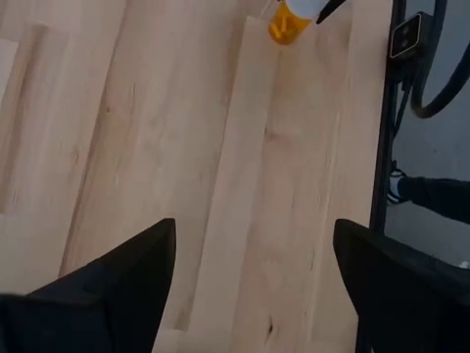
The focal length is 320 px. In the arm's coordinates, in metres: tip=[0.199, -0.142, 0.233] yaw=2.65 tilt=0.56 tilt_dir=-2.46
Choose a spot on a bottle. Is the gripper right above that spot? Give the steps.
Bottle: at (283, 25)
Where the gripper would land: (187, 233)
Gap right in the image ≈ 0.100 m
Gap up in the image ≈ 0.235 m
Image right, in the arm's axes = (cos(yaw), sin(yaw)) = (cos(2.65), sin(2.65)) = (-0.882, 0.472)
Image up, in the arm's axes = (-sin(yaw), cos(yaw)) = (-0.472, -0.882)
Move = gap right × image right + gap up × image up = 0.100 × (-0.882, 0.472) + 0.235 × (-0.472, -0.882) = (-0.199, -0.160) m
Target = tip + move = (0.199, -0.142) + (-0.199, -0.160) = (0.000, -0.302) m
Length of the move = √((-0.199)² + (-0.160)²) = 0.255 m
Lined up (within 0.02 m)? 0.255 ≥ 0.02, so no
